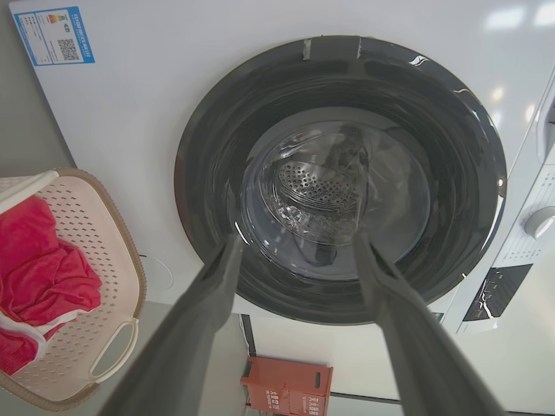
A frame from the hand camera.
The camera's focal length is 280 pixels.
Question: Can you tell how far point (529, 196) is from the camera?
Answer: About 0.371m.

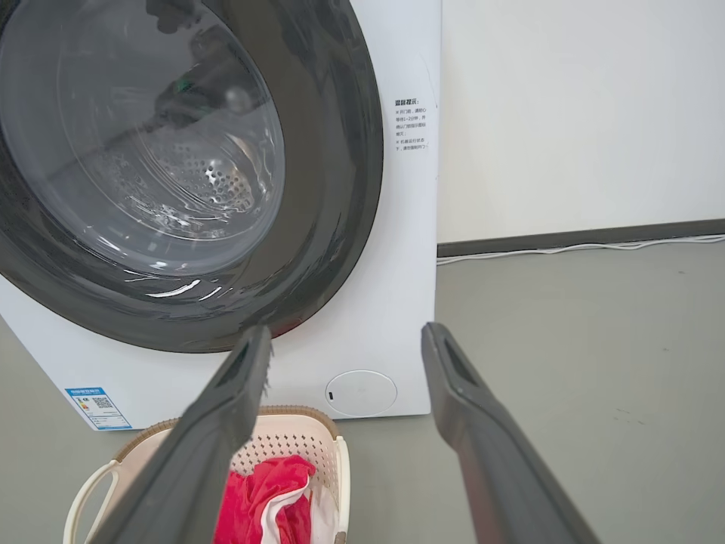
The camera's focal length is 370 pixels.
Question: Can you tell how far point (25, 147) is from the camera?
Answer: About 0.374m.

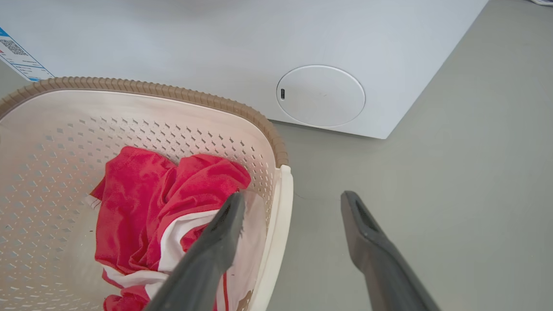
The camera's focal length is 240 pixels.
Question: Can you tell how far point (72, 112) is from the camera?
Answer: About 0.259m.

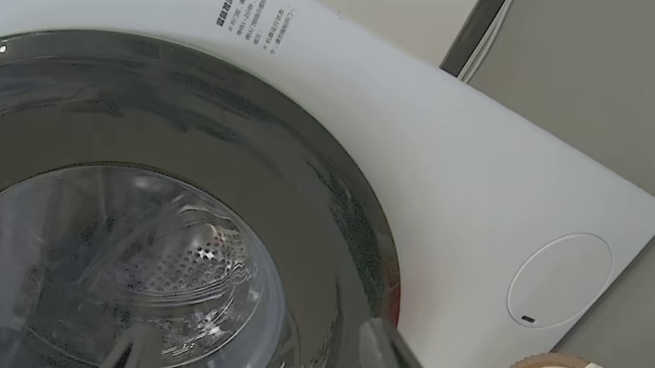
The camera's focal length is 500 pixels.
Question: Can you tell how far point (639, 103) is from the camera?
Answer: About 0.642m.

